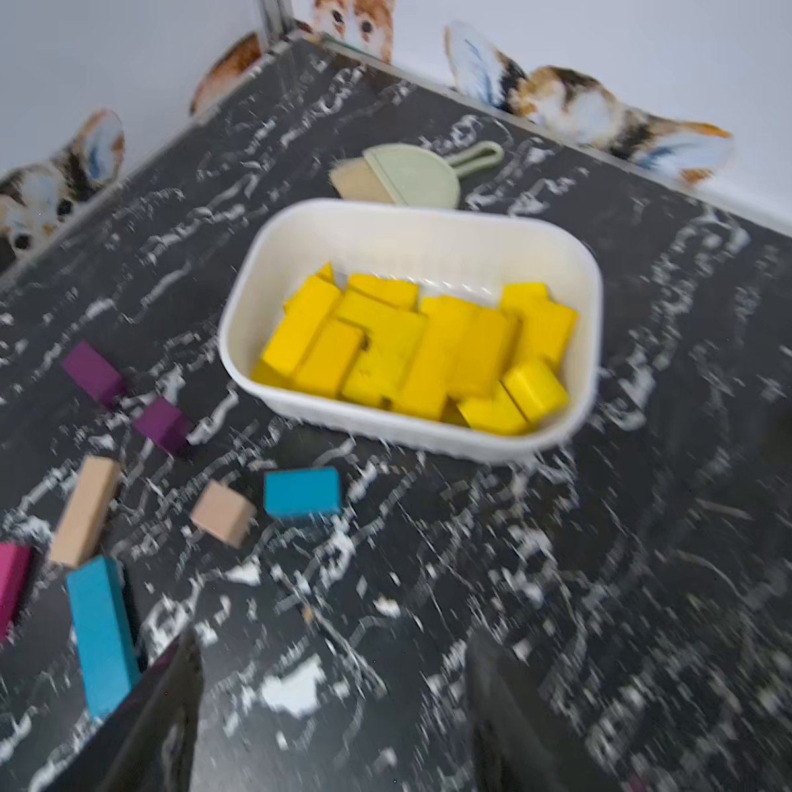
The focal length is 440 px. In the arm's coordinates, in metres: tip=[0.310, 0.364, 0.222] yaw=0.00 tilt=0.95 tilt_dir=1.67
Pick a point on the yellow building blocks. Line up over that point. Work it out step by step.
Yellow building blocks: pixel (419, 348)
Spot straight below the gripper: (383, 652)
Gap right in the picture ≈ 0.034 m
Gap up in the picture ≈ 0.177 m
Picture right, in the arm's axes = (cos(yaw), sin(yaw)) = (cos(0.00), sin(0.00)) = (1.000, 0.000)
Picture up, in the arm's axes = (-sin(yaw), cos(yaw)) = (0.000, 1.000)
Move = gap right × picture right + gap up × picture up = 0.034 × (1.000, 0.000) + 0.177 × (0.000, 1.000) = (0.034, 0.177) m
Target = tip + move = (0.310, 0.364) + (0.034, 0.177) = (0.344, 0.541) m
Length of the move = √(0.034² + 0.177²) = 0.180 m
Lined up already (within 0.02 m)? 0.180 ≥ 0.02, so no
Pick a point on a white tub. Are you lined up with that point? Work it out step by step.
White tub: pixel (405, 217)
Spot straight below the gripper: (383, 652)
Gap right in the picture ≈ 0.031 m
Gap up in the picture ≈ 0.273 m
Picture right, in the arm's axes = (cos(yaw), sin(yaw)) = (cos(0.00), sin(0.00)) = (1.000, 0.000)
Picture up, in the arm's axes = (-sin(yaw), cos(yaw)) = (0.000, 1.000)
Move = gap right × picture right + gap up × picture up = 0.031 × (1.000, 0.000) + 0.273 × (0.000, 1.000) = (0.031, 0.273) m
Target = tip + move = (0.310, 0.364) + (0.031, 0.273) = (0.341, 0.637) m
Length of the move = √(0.031² + 0.273²) = 0.275 m
Lined up (within 0.02 m)? 0.275 ≥ 0.02, so no
